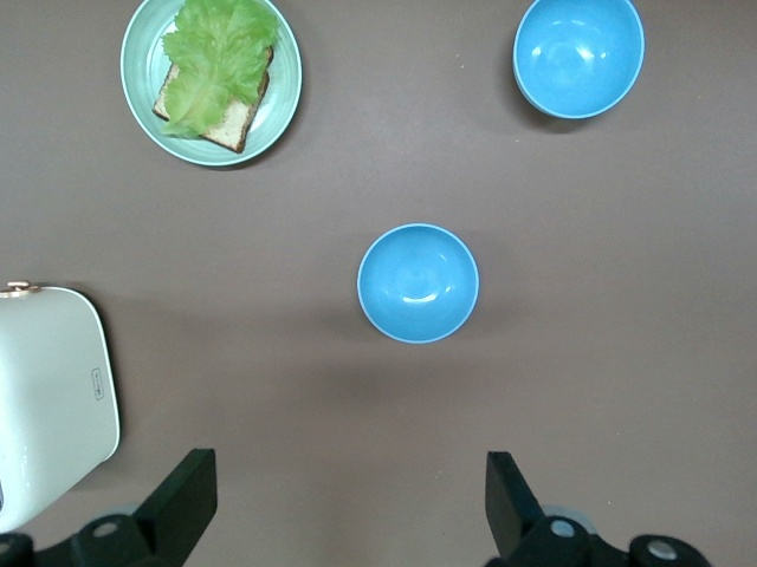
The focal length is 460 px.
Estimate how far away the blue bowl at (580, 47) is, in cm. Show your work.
True size ≈ 12.9 cm
Edge pixels: (513, 59), (642, 59)
Apparent size = 642 - 513 = 129 px
Depth = focal length · true size / apparent size = 460 · 12.9 / 129 = 46.0 cm
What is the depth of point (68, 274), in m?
0.563
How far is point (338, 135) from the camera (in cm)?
53.3
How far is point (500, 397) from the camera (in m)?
0.584
